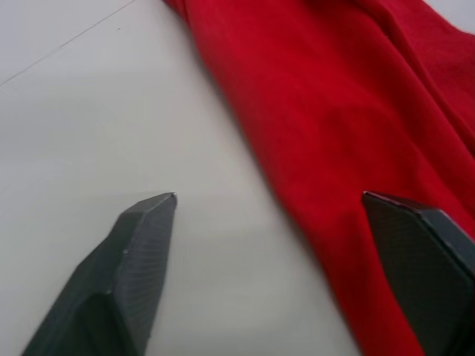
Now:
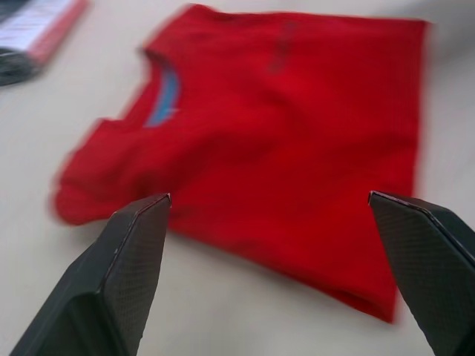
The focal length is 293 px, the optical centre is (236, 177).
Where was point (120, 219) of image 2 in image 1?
on the gripper
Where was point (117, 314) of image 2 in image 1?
on the gripper
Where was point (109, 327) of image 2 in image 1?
on the gripper
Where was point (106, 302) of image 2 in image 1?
on the gripper
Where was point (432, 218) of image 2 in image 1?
on the gripper
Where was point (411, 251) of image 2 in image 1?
on the gripper
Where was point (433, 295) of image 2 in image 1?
on the gripper
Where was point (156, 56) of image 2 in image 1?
out of view
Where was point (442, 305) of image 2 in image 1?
on the gripper
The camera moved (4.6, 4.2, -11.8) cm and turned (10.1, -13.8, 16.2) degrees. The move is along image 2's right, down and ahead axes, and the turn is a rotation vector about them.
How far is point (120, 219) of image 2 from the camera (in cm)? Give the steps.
In image 1: it moves with the camera, so can't triangulate
Estimated depth ~ 7.2 cm
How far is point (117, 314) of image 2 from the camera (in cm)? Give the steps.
In image 1: it moves with the camera, so can't triangulate
Estimated depth ~ 5.9 cm
